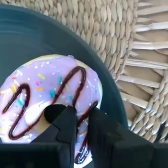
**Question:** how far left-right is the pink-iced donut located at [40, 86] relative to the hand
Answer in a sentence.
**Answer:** The side offset from the fingertips to the pink-iced donut located at [40, 86] works out to 3.0 cm to the left.

